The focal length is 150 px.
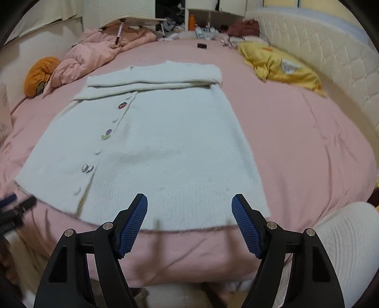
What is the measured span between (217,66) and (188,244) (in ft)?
1.979

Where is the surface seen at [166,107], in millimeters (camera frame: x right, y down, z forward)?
(-45, -102, 277)

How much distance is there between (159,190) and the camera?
171 millimetres

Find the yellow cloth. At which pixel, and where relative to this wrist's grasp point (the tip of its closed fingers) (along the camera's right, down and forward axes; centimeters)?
[279, 64], offset (35.9, -41.2, 27.3)

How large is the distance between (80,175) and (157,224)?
0.140 m

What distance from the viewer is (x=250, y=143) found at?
23.0 centimetres

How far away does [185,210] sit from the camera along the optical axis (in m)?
0.157

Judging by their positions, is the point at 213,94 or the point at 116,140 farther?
the point at 213,94

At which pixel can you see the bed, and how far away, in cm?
(308, 133), 26.3 cm

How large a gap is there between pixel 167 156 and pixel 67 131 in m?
0.253

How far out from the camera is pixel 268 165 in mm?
203

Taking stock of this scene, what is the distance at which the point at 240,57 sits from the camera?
2.154ft

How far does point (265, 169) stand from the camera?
198mm

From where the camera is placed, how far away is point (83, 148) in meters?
0.210

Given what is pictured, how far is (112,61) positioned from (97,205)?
856 mm

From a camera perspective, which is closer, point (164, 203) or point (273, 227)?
point (273, 227)

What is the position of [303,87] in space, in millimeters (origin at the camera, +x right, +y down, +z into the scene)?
(497, -313, 428)

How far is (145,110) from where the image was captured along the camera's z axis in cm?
27.5

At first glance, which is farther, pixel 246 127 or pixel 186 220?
pixel 246 127
